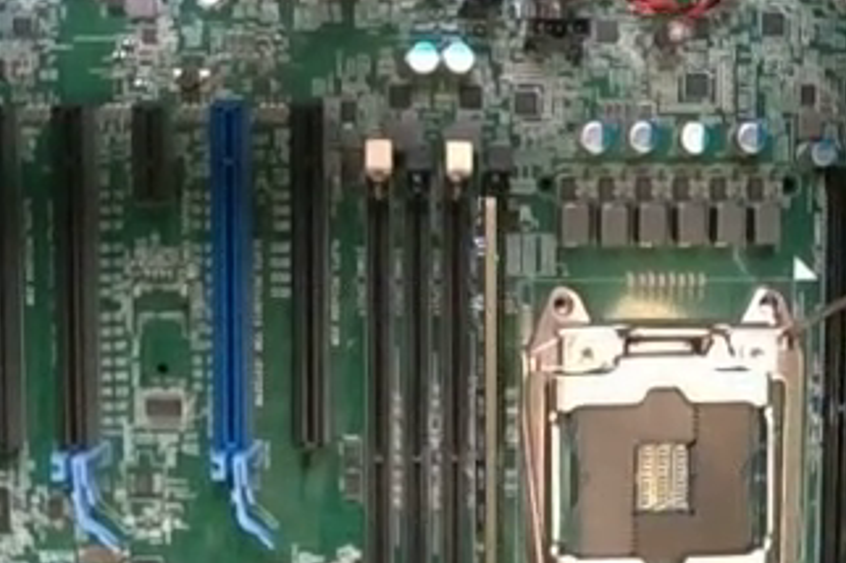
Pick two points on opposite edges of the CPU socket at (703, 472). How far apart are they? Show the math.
Actual size: about 7.7 cm
Edges: (524, 472), (802, 472)
Size in pixels = 802 - 524 = 278 px
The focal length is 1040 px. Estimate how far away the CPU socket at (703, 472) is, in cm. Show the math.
Depth = focal length * actual size / size in pixels = 1040 * 7.7 / 278 = 28.8 cm
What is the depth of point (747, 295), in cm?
28.2
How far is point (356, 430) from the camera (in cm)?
28.1
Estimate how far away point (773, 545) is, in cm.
28.3
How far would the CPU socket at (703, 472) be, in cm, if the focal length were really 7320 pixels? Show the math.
Depth = focal length * actual size / size in pixels = 7320 * 7.7 / 278 = 202.7 cm
